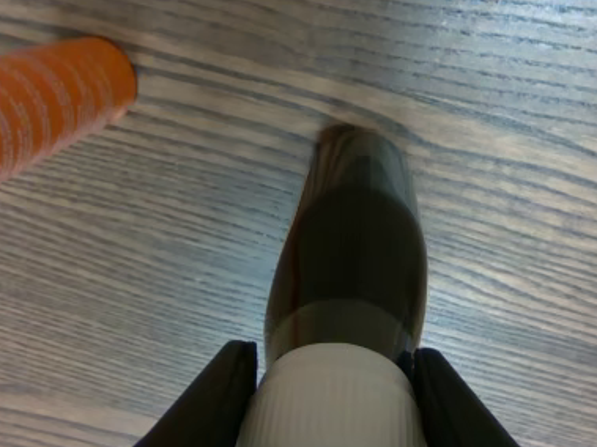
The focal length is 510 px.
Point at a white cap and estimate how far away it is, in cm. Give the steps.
Location: (334, 416)
Edges: (249, 406), (416, 406)
Apparent size = 416 - 249 = 167 px
True size ≈ 2.4 cm
Depth = focal length · true size / apparent size = 510 · 2.4 / 167 = 7.3 cm
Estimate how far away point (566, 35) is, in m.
0.146
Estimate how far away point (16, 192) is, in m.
0.184
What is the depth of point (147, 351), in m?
0.205
